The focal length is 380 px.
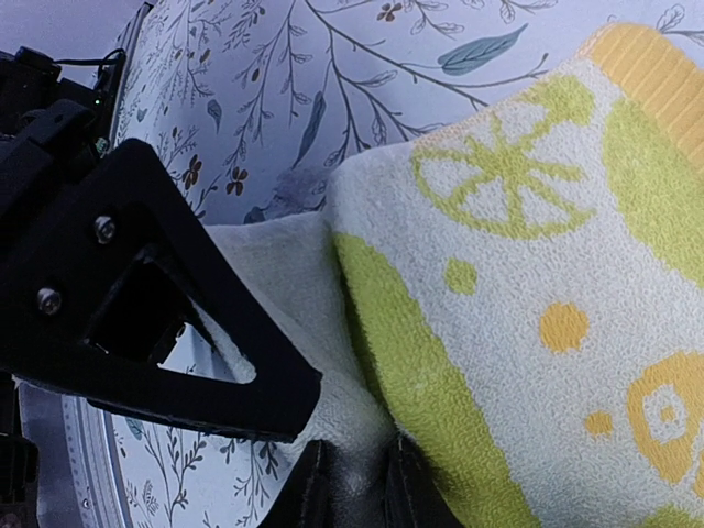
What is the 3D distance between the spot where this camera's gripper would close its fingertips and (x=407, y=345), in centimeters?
3.3

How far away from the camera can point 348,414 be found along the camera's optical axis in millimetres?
90

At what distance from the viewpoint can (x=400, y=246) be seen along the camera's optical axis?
102mm

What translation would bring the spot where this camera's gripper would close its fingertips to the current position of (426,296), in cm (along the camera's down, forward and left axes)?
(-4.3, 0.2, -1.7)

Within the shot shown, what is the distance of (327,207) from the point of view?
0.401 feet

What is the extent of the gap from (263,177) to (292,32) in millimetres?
85

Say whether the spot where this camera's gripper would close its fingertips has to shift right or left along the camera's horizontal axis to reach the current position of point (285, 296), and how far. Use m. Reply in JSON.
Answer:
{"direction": "left", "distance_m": 0.021}

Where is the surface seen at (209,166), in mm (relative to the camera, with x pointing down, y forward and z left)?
(-50, 184, 76)

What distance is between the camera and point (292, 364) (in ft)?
0.27

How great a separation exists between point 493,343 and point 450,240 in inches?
1.12

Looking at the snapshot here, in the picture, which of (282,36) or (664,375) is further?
(282,36)

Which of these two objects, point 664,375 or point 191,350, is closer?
point 664,375

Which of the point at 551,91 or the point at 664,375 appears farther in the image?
the point at 551,91

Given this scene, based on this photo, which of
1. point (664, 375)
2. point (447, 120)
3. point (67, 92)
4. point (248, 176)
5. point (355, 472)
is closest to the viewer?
point (664, 375)

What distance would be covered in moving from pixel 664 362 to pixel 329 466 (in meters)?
0.08

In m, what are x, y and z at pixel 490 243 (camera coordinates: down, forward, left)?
(-0.004, 0.087, -0.033)

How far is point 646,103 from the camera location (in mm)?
67

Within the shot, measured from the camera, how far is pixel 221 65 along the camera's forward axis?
0.664ft

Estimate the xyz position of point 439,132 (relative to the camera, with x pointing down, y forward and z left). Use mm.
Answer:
(-38, 104, -25)

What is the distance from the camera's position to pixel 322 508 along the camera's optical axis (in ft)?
0.20

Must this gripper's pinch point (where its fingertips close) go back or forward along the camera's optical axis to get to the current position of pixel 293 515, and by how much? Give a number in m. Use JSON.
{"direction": "back", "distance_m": 0.034}

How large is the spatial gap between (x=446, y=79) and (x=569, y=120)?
5.0cm

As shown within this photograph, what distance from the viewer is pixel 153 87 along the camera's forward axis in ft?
0.87

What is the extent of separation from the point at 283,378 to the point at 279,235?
0.05 metres

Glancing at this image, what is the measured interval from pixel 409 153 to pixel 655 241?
7.1 cm

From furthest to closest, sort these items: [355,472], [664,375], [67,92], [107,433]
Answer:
[67,92], [107,433], [355,472], [664,375]

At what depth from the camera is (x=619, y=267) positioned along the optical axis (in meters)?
0.07
